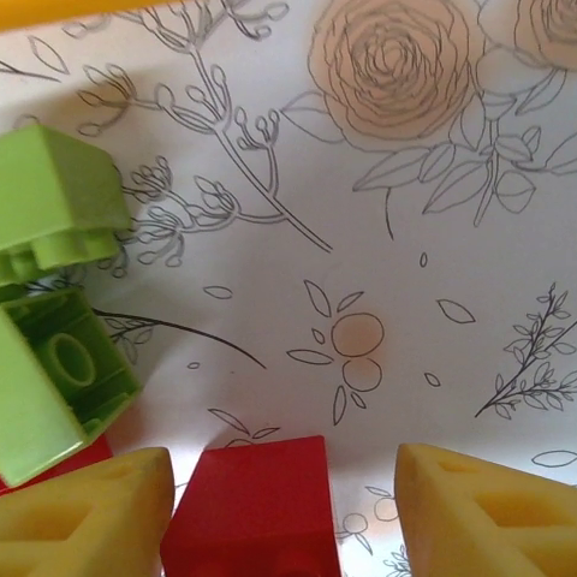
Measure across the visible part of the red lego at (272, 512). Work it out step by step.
Actual span: about 3.0 cm
Edge pixels: (170, 525), (331, 506)
Apparent span = sqrt((331 - 170)^2 + (525 - 506)^2) = 162 px
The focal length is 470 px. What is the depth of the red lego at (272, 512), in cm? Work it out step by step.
Distance from the camera = focal length * actual span / apparent span = 470 * 3.0 / 162 = 8.7 cm
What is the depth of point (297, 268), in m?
0.114
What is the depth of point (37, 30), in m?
0.110
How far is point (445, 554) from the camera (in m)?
0.069
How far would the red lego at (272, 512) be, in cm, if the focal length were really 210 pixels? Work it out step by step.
Distance from the camera = focal length * actual span / apparent span = 210 * 3.0 / 162 = 3.9 cm
